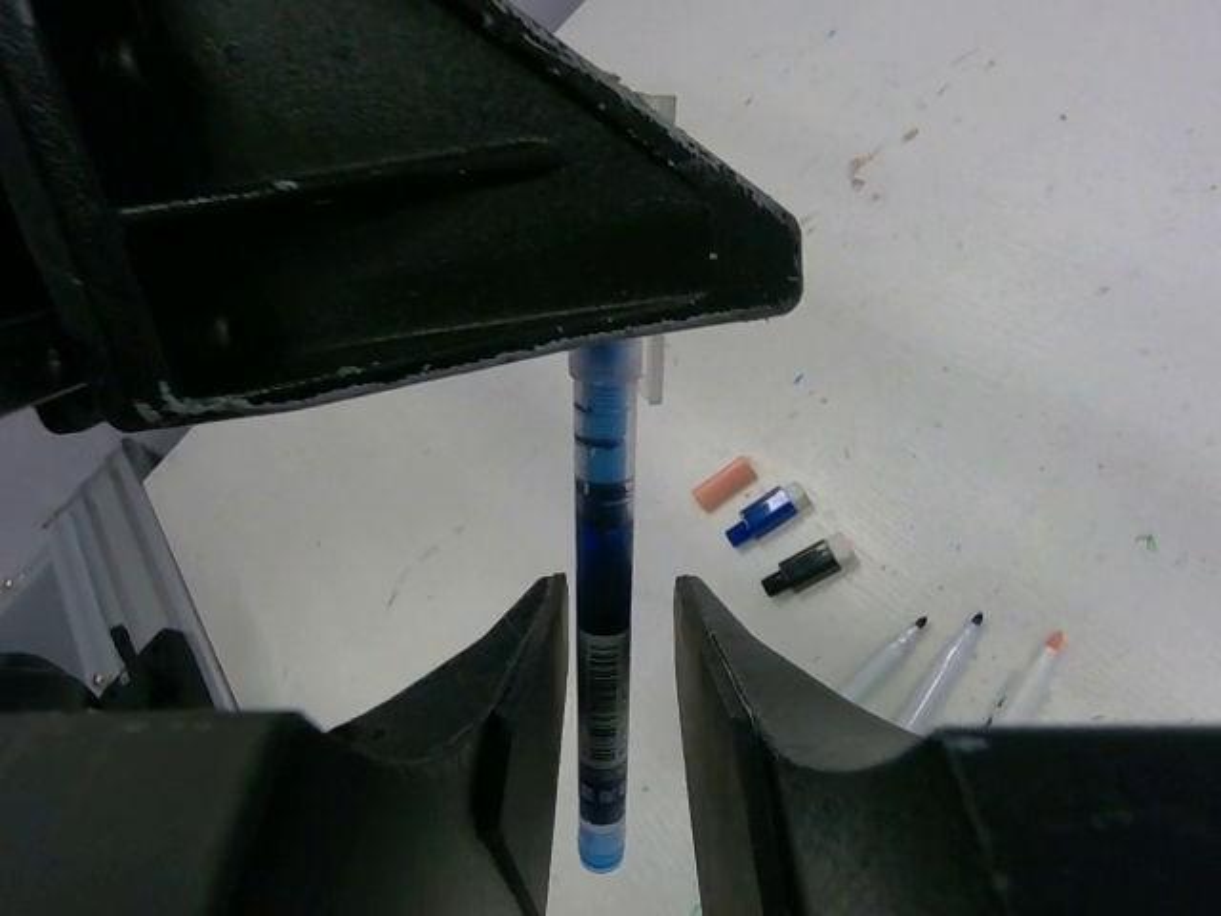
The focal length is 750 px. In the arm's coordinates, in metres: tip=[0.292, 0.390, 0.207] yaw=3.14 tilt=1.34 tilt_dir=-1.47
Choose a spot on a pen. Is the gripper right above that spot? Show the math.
Pen: pixel (926, 701)
Where the gripper would land: (618, 560)
Offset right in the picture ≈ 0.042 m
Offset up in the picture ≈ -0.005 m
Picture right, in the arm's axes = (cos(yaw), sin(yaw)) = (cos(3.14), sin(3.14)) = (-1.000, 0.002)
Picture up, in the arm's axes = (-sin(yaw), cos(yaw)) = (-0.002, -1.000)
Move = offset right · picture right + offset up · picture up = 0.042 · (-1.000, 0.002) + (-0.005) · (-0.002, -1.000) = (-0.042, 0.005) m
Target = tip + move = (0.292, 0.390) + (-0.042, 0.005) = (0.250, 0.395) m
Distance to move = √((-0.042)² + 0.005²) = 0.042 m
Lined up (within 0.02 m)? 0.042 ≥ 0.02, so no
